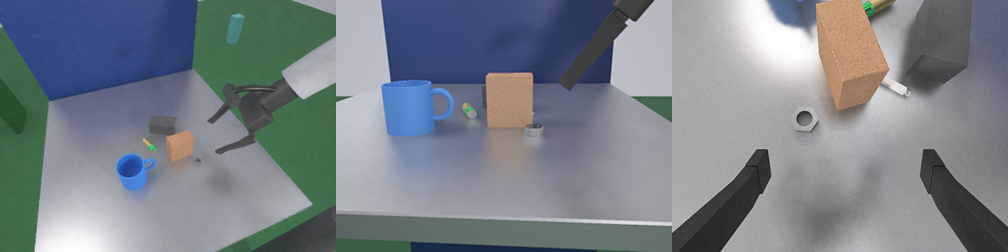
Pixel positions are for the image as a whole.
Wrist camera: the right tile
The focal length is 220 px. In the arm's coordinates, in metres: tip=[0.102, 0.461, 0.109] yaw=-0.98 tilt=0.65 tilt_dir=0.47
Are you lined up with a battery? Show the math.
Battery: pixel (879, 2)
Spot straight below the gripper: (838, 165)
Gap right in the picture ≈ 0.048 m
Gap up in the picture ≈ 0.200 m
Picture right, in the arm's axes = (cos(yaw), sin(yaw)) = (cos(-0.98), sin(-0.98)) = (0.557, -0.830)
Picture up, in the arm's axes = (-sin(yaw), cos(yaw)) = (0.830, 0.557)
Move = gap right × picture right + gap up × picture up = 0.048 × (0.557, -0.830) + 0.200 × (0.830, 0.557) = (0.193, 0.072) m
Goal = tip + move = (0.102, 0.461) + (0.193, 0.072) = (0.295, 0.533) m
Length of the move = √(0.193² + 0.072²) = 0.206 m
Lined up (within 0.02 m)? 0.206 ≥ 0.02, so no
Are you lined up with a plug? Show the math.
Plug: pixel (896, 86)
Spot straight below the gripper: (838, 165)
Gap right in the picture ≈ 0.065 m
Gap up in the picture ≈ 0.089 m
Picture right, in the arm's axes = (cos(yaw), sin(yaw)) = (cos(-0.98), sin(-0.98)) = (0.557, -0.830)
Picture up, in the arm's axes = (-sin(yaw), cos(yaw)) = (0.830, 0.557)
Move = gap right × picture right + gap up × picture up = 0.065 × (0.557, -0.830) + 0.089 × (0.830, 0.557) = (0.110, -0.004) m
Goal = tip + move = (0.102, 0.461) + (0.110, -0.004) = (0.212, 0.457) m
Length of the move = √(0.110² + (-0.004)²) = 0.110 m
Lined up (within 0.02 m)? 0.110 ≥ 0.02, so no
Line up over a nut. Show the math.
Nut: pixel (799, 114)
Spot straight below the gripper: (838, 165)
Gap right in the picture ≈ -0.044 m
Gap up in the picture ≈ 0.053 m
Picture right, in the arm's axes = (cos(yaw), sin(yaw)) = (cos(-0.98), sin(-0.98)) = (0.557, -0.830)
Picture up, in the arm's axes = (-sin(yaw), cos(yaw)) = (0.830, 0.557)
Move = gap right × picture right + gap up × picture up = -0.044 × (0.557, -0.830) + 0.053 × (0.830, 0.557) = (0.019, 0.066) m
Goal = tip + move = (0.102, 0.461) + (0.019, 0.066) = (0.121, 0.527) m
Length of the move = √(0.019² + 0.066²) = 0.069 m
Lined up before the move (within 0.02 m)? 0.069 ≥ 0.02, so no
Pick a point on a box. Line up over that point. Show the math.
Box: pixel (849, 51)
Spot straight below the gripper: (838, 165)
Gap right in the picture ≈ 0.002 m
Gap up in the picture ≈ 0.085 m
Picture right, in the arm's axes = (cos(yaw), sin(yaw)) = (cos(-0.98), sin(-0.98)) = (0.557, -0.830)
Picture up, in the arm's axes = (-sin(yaw), cos(yaw)) = (0.830, 0.557)
Move = gap right × picture right + gap up × picture up = 0.002 × (0.557, -0.830) + 0.085 × (0.830, 0.557) = (0.072, 0.046) m
Goal = tip + move = (0.102, 0.461) + (0.072, 0.046) = (0.174, 0.507) m
Length of the move = √(0.072² + 0.046²) = 0.085 m
Lined up before the move (within 0.02 m)? 0.085 ≥ 0.02, so no
